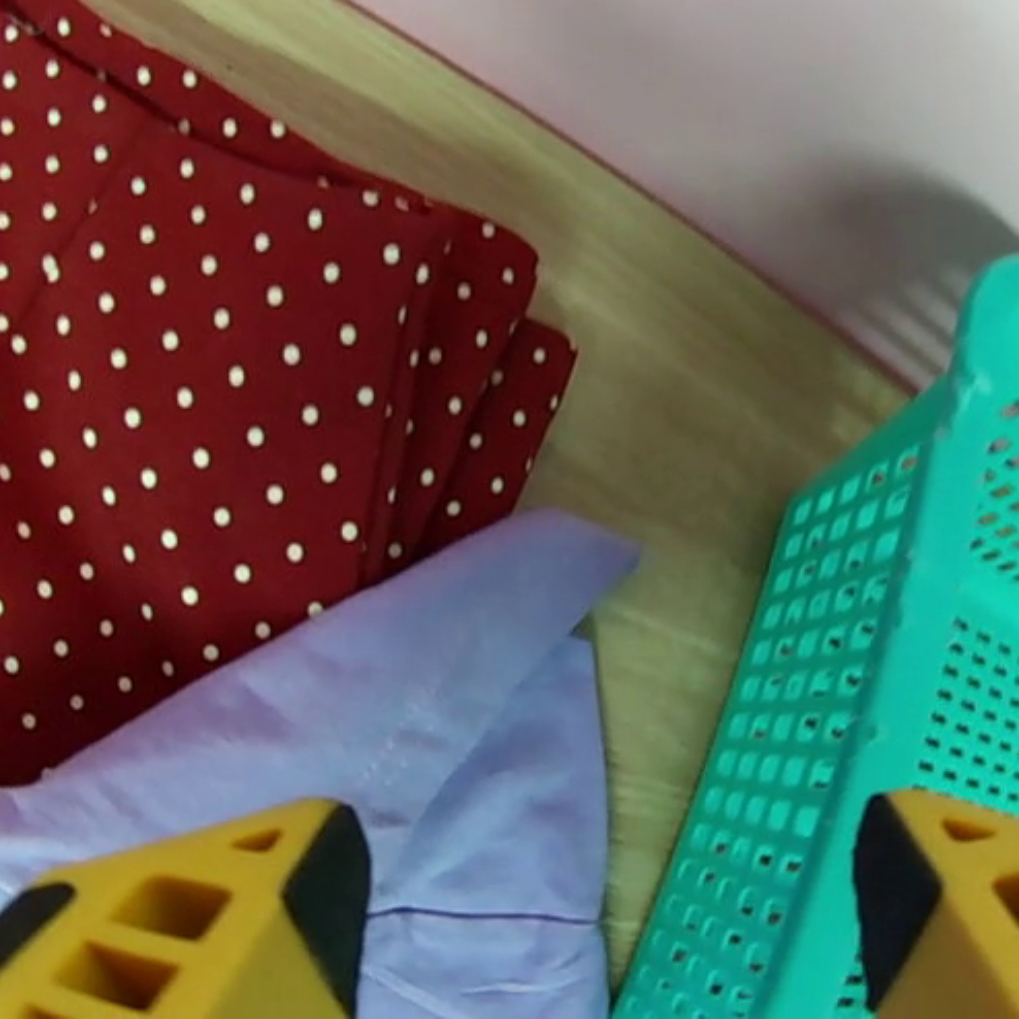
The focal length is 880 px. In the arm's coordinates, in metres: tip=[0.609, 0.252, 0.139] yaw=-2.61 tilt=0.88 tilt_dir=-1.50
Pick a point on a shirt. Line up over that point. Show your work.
Shirt: at (430, 735)
Spot straight below the gripper: (396, 759)
Gap right in the image ≈ 0.008 m
Gap up in the image ≈ 0.006 m
Image right, in the arm's axes = (cos(yaw), sin(yaw)) = (cos(-2.61), sin(-2.61)) = (-0.862, -0.507)
Image up, in the arm's axes = (-sin(yaw), cos(yaw)) = (0.507, -0.862)
Move = gap right × image right + gap up × image up = 0.008 × (-0.862, -0.507) + 0.006 × (0.507, -0.862) = (-0.004, -0.009) m
Goal = tip + move = (0.609, 0.252) + (-0.004, -0.009) = (0.605, 0.243) m
Distance to move = √((-0.004)² + (-0.009)²) = 0.010 m
Lined up before moving (within 0.02 m)? 0.010 < 0.02, so yes
